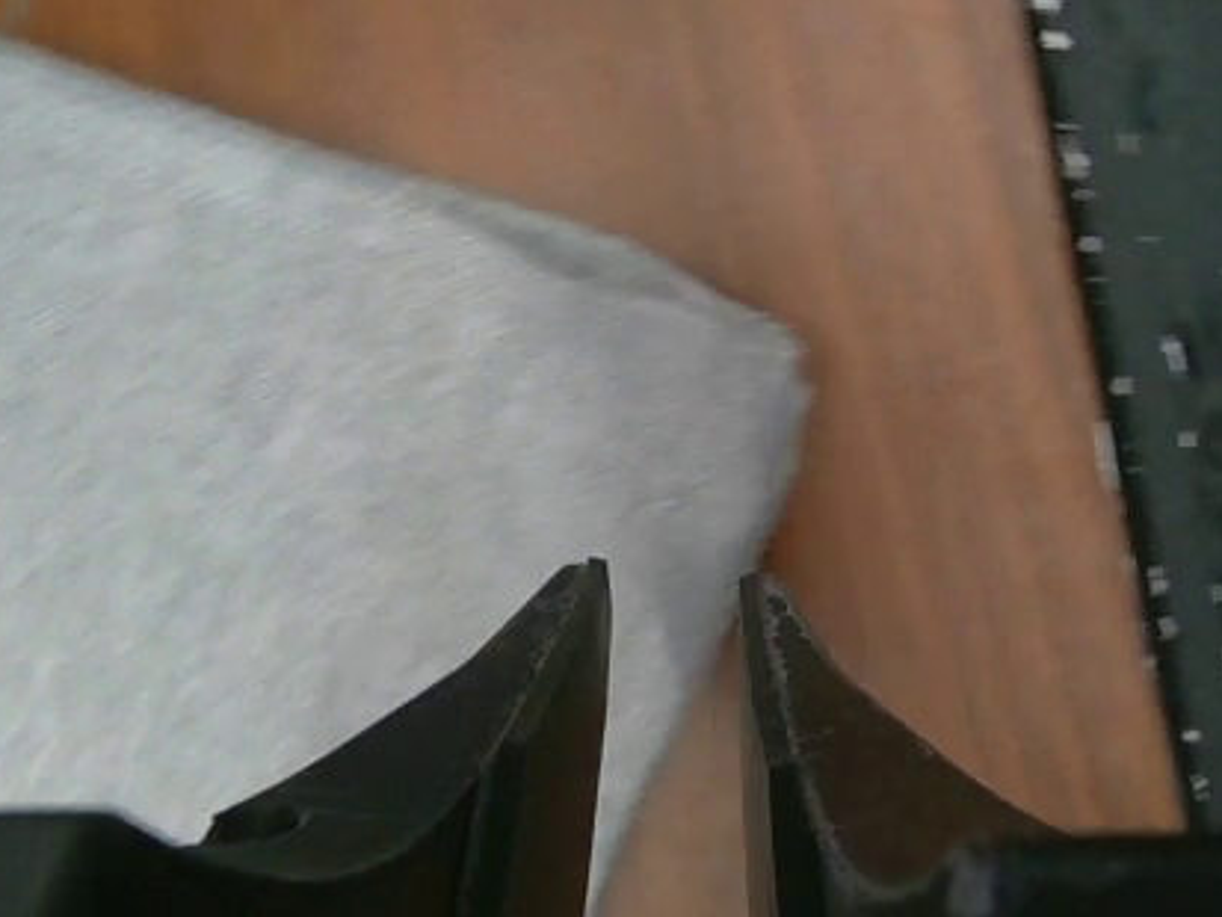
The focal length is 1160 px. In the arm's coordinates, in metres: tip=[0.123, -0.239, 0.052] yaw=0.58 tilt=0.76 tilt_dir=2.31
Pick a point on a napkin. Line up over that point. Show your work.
Napkin: pixel (155, 462)
Where the gripper would land: (717, 538)
Gap right in the picture: about -0.096 m
Gap up in the picture: about 0.011 m
Picture right, in the arm's axes = (cos(yaw), sin(yaw)) = (cos(0.58), sin(0.58)) = (0.836, 0.548)
Picture up, in the arm's axes = (-sin(yaw), cos(yaw)) = (-0.548, 0.836)
Move = gap right * picture right + gap up * picture up = -0.096 * (0.836, 0.548) + 0.011 * (-0.548, 0.836) = (-0.086, -0.043) m
Target = tip + move = (0.123, -0.239) + (-0.086, -0.043) = (0.037, -0.282) m
Distance to move = sqrt((-0.086)^2 + (-0.043)^2) = 0.096 m
Lined up before the move (within 0.02 m)? 0.096 >= 0.02, so no
